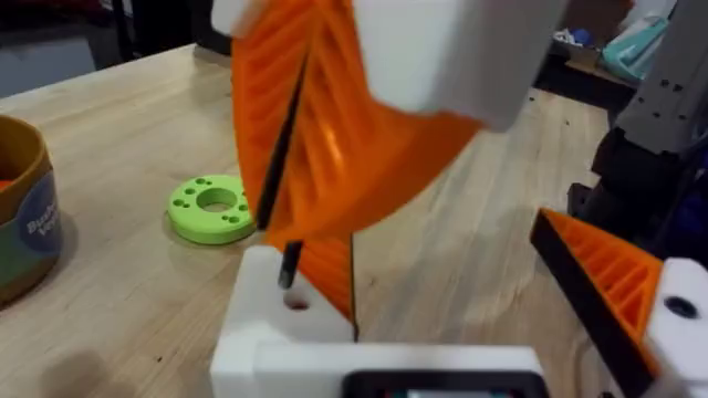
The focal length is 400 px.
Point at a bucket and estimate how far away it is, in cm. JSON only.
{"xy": [20, 221], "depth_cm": 26.9}
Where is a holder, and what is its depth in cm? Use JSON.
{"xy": [277, 338], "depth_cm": 9.4}
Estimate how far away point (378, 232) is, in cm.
42.7
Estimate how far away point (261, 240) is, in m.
0.387
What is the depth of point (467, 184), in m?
0.531
